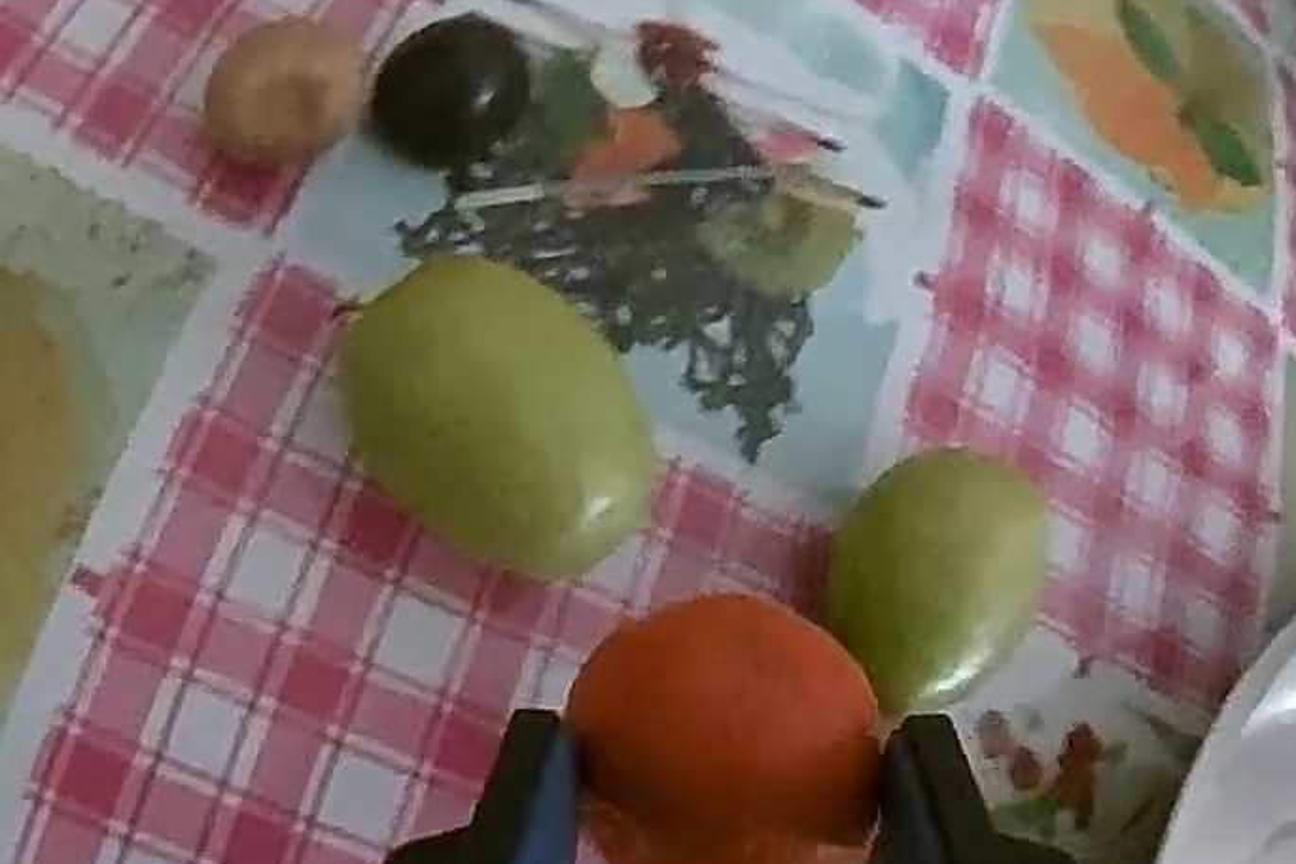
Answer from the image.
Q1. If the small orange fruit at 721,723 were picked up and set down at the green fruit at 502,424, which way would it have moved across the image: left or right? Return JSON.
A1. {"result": "left"}

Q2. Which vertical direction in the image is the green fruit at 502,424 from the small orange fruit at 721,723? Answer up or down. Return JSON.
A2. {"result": "up"}

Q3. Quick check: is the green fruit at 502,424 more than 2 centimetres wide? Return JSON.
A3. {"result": true}

